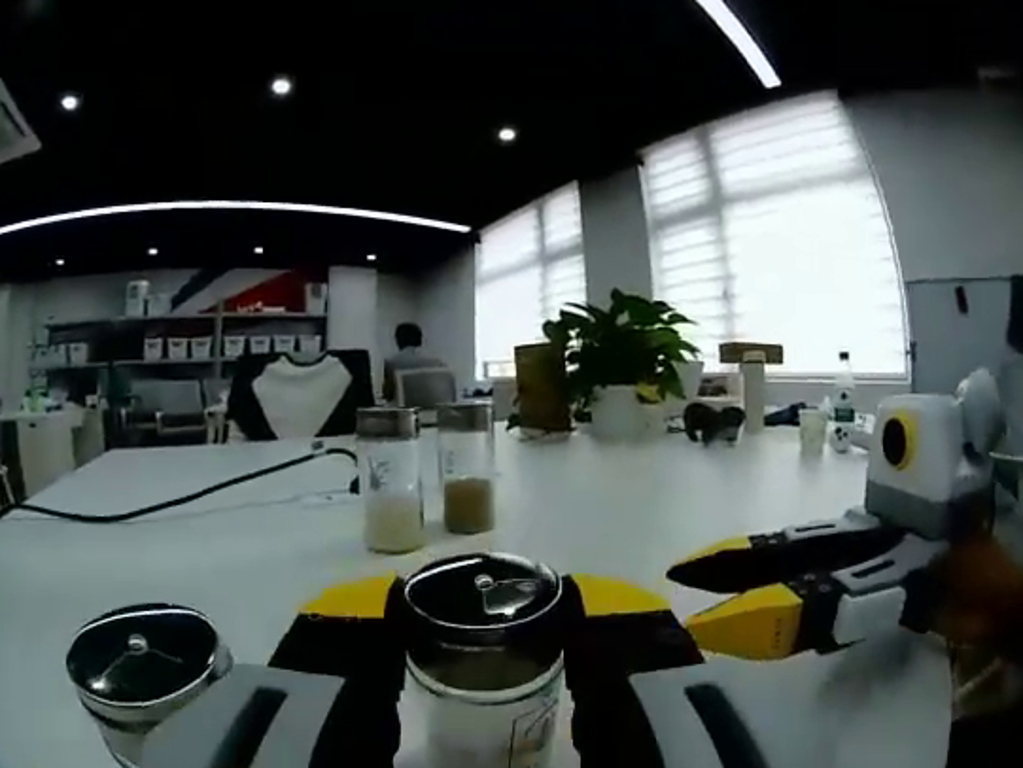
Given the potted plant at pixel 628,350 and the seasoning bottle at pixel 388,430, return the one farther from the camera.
The potted plant is more distant.
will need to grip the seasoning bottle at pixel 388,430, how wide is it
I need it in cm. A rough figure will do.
My estimate is 5 cm.
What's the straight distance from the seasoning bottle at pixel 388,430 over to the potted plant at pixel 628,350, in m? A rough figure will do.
I get 0.72 m.
